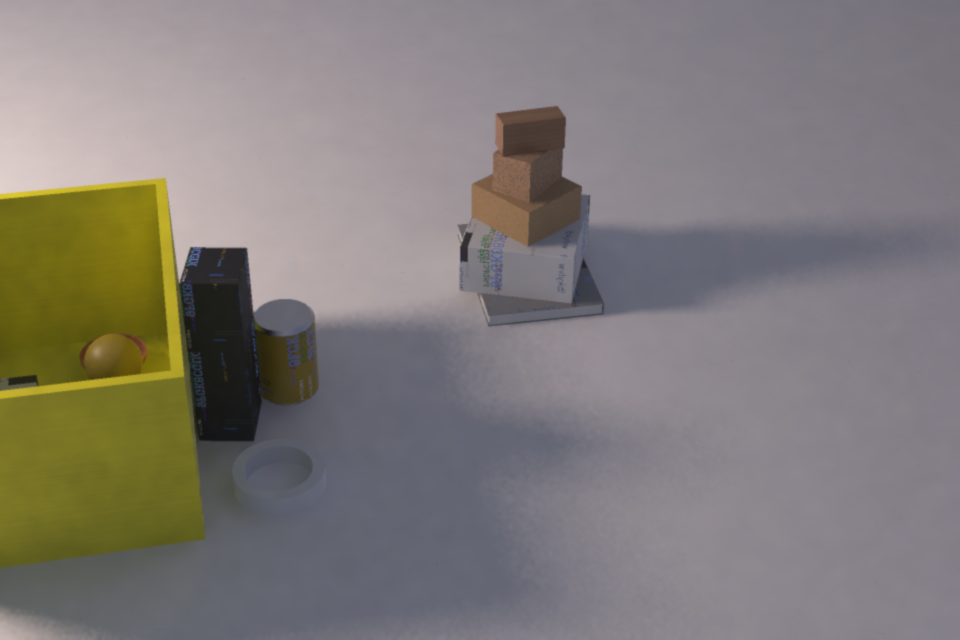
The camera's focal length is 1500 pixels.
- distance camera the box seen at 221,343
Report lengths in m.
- 1.66 m
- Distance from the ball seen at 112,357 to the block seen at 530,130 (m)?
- 0.58 m
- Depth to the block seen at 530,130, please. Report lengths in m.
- 1.89 m
